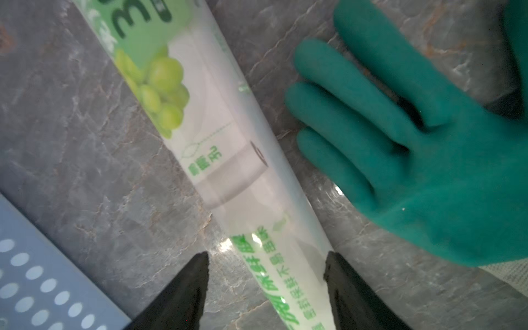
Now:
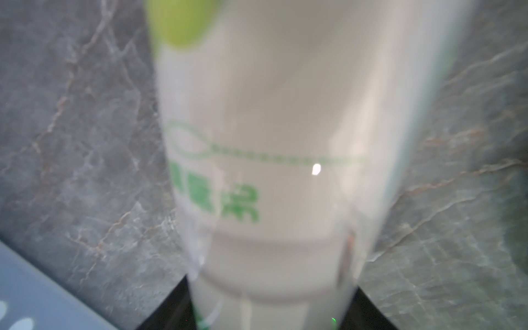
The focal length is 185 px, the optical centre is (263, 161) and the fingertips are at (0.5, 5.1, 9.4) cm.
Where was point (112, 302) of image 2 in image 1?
[105, 276]
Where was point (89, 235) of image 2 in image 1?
[85, 223]
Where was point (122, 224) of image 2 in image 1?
[100, 212]
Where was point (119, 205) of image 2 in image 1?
[97, 199]
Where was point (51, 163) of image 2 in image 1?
[63, 180]
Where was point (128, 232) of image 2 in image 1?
[104, 217]
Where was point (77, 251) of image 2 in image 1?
[80, 236]
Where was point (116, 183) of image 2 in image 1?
[93, 185]
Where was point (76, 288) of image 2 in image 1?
[83, 266]
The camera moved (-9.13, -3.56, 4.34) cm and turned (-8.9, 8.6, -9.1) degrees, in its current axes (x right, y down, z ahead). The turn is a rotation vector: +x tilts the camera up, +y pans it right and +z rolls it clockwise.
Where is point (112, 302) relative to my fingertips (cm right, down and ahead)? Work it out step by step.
Match in image 1: (105, 276)
Lens distortion: small
Without the rotation = (105, 276) rotated by (8.9, -8.6, 9.1) degrees = (49, 224)
Shift in y = 224 - 302 = -78 px
Pixels from centre = 224 - 161 = 63 px
Depth = (focal length * move down - pixels from centre * move ahead) / shift = (185 * (-3.56) - 63 * 4.34) / (-78) = (-658.6 - 273.42) / (-78) = -932.02 / (-78) = 11.9 cm
Right of the camera ~ -9.8 cm
Down from the camera ~ 8.5 cm
Offset = (right, down, depth) - fingertips = (-9.8, 8.5, 11.9) - (0.5, 5.1, 9.4) = (-10.3, 3.4, 2.5) cm
Between the fingers? no
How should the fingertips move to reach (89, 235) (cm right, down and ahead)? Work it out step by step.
Match in image 1: (85, 223)
Lens distortion: small
Without the rotation = (85, 223) rotated by (8.9, -8.6, 9.1) degrees = (22, 166)
Shift in y = 166 - 235 = -69 px
Pixels from centre = 166 - 161 = 5 px
Depth = (focal length * move down - pixels from centre * move ahead) / shift = (185 * (-3.56) - 5 * 4.34) / (-69) = (-658.6 - 21.7) / (-69) = -680.3 / (-69) = 9.9 cm
Right of the camera ~ -9.3 cm
Down from the camera ~ 3.7 cm
Offset = (right, down, depth) - fingertips = (-9.3, 3.7, 9.9) - (0.5, 5.1, 9.4) = (-9.8, -1.4, 0.5) cm
Between the fingers? no
